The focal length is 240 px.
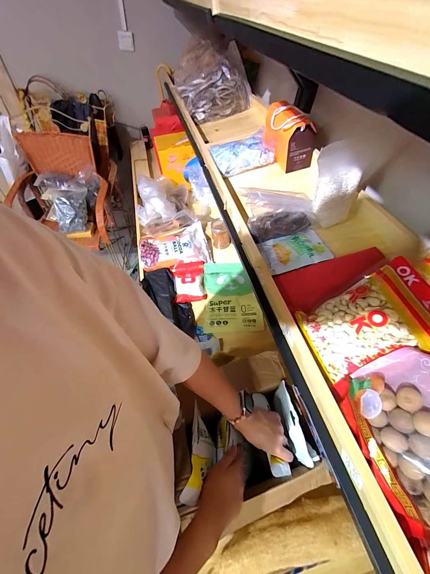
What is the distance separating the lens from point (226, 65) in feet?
3.343

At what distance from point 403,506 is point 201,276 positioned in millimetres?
852

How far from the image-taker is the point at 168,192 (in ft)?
4.082

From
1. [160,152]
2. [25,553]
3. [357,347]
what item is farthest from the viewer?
[160,152]

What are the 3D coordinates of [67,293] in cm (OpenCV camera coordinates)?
(-13.1, 0.6, 21.1)

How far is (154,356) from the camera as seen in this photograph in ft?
1.095

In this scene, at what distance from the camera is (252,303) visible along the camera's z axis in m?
0.941

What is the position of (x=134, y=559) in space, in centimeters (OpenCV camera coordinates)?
(-7.5, 25.5, 22.3)

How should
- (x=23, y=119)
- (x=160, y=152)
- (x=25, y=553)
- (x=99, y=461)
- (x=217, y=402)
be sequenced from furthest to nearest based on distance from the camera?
(x=23, y=119), (x=160, y=152), (x=217, y=402), (x=99, y=461), (x=25, y=553)

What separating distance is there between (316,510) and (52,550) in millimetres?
599

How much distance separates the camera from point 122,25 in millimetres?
1504

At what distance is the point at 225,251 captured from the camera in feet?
3.680

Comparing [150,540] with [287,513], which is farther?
[287,513]

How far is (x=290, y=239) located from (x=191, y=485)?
1.731ft

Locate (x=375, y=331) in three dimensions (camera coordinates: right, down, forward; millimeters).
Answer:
(246, 69, 362)

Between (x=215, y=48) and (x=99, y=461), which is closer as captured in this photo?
(x=99, y=461)

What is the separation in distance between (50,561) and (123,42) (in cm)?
233.1

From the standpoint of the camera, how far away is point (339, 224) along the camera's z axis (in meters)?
0.615

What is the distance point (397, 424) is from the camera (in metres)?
0.292

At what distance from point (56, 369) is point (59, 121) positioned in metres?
1.679

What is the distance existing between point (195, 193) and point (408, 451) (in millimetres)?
1272

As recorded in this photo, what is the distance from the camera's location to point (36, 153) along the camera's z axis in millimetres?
1439

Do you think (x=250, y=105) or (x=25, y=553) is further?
(x=250, y=105)
